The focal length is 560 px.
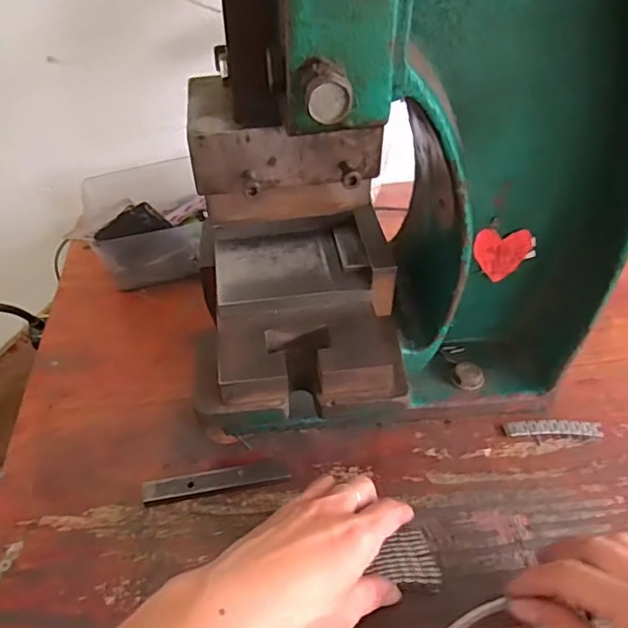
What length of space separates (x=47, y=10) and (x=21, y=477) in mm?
435

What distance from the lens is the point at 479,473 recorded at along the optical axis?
38.9 cm

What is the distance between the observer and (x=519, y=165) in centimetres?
36.3

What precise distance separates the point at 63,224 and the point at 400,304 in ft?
1.51

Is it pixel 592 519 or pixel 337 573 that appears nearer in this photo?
pixel 337 573

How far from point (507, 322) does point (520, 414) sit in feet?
0.23

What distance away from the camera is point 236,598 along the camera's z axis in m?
0.24

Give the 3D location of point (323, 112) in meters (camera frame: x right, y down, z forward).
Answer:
(0.003, -0.075, 0.220)

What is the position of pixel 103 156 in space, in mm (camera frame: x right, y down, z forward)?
(-240, -174, 632)

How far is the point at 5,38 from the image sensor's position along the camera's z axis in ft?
1.81

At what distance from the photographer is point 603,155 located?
366 mm

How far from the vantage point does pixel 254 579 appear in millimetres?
250

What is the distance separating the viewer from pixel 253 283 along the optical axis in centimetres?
37.0

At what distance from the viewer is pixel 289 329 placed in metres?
0.36

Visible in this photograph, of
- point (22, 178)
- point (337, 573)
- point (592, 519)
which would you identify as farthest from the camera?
point (22, 178)

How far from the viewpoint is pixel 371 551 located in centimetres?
28.0

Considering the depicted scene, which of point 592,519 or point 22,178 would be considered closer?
point 592,519

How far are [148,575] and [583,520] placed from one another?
0.28 metres

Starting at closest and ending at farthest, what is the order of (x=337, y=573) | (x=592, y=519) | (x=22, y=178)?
(x=337, y=573)
(x=592, y=519)
(x=22, y=178)

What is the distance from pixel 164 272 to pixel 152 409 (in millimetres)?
161

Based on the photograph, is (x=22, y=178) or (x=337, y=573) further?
(x=22, y=178)

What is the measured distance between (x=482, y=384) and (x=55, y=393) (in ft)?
1.12

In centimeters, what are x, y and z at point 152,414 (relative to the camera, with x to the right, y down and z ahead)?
(-13.0, 8.2, 43.6)
